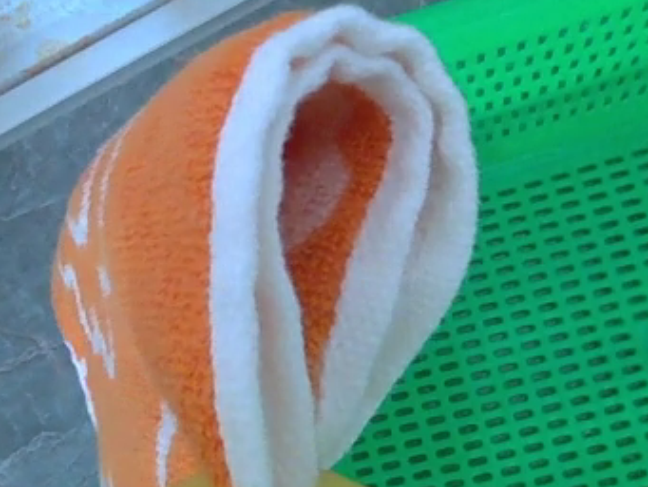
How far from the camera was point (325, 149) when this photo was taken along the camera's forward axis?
3.45 inches

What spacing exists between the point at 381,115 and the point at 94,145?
314 millimetres

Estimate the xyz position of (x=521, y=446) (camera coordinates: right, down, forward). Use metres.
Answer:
(0.080, 0.083, 0.311)

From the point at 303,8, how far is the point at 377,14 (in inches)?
1.48

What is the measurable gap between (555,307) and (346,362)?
25.4cm

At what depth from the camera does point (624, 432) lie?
307mm

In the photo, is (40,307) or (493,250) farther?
(40,307)

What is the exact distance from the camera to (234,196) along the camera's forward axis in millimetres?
69

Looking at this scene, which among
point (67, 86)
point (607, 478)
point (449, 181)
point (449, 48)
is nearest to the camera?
point (449, 181)

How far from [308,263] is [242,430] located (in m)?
0.023

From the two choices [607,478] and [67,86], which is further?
[67,86]

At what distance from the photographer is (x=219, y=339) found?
0.070m

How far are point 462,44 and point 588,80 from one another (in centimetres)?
6.7

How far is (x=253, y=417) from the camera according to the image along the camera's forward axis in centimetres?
7.1

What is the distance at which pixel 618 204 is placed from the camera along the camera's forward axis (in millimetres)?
322

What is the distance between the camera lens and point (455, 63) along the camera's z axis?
0.266 meters

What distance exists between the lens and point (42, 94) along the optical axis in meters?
0.390

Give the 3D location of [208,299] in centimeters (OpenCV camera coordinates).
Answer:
(-1.1, 0.5, 7.1)

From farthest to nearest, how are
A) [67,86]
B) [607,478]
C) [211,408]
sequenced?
[67,86], [607,478], [211,408]

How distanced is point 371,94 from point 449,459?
257mm

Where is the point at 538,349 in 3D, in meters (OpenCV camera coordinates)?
(0.089, 0.044, 0.317)

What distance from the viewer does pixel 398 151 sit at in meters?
0.086

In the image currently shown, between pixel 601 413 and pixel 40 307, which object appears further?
pixel 40 307
